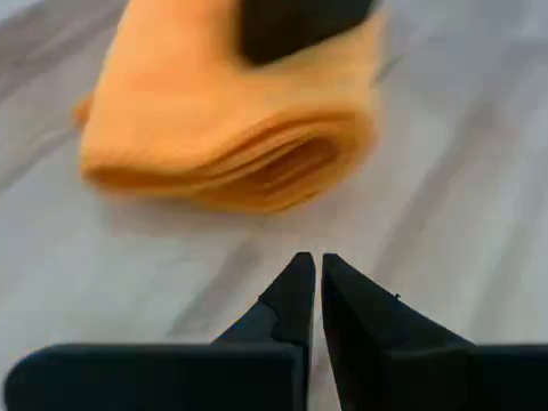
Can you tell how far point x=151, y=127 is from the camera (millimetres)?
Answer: approx. 116 millimetres
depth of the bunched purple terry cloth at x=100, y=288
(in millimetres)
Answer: No bunched purple terry cloth in view, so I can't say.
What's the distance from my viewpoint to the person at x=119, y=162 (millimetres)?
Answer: I can't tell, because I don't see any person.
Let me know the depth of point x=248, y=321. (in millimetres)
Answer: approx. 66 millimetres
